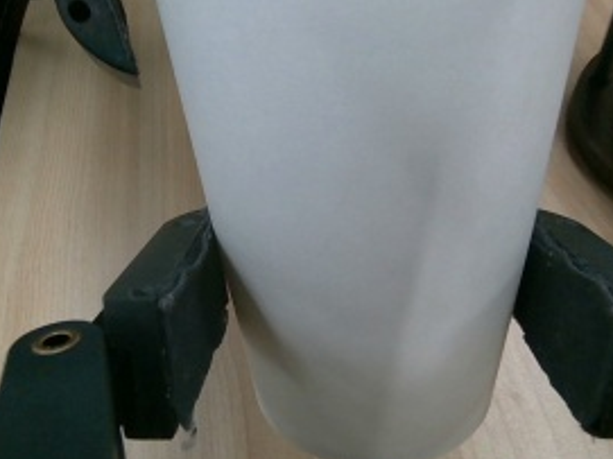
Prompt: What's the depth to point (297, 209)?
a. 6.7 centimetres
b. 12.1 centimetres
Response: a. 6.7 centimetres

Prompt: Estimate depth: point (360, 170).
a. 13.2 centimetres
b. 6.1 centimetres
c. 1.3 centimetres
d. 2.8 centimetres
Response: b. 6.1 centimetres

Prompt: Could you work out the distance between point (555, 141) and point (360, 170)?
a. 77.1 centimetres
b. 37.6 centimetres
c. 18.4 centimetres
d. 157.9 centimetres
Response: c. 18.4 centimetres

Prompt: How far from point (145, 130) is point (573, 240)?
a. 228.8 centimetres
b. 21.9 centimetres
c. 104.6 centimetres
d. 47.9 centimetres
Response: b. 21.9 centimetres

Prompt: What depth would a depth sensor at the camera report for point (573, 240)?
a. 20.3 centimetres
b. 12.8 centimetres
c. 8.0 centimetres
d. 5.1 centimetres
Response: c. 8.0 centimetres

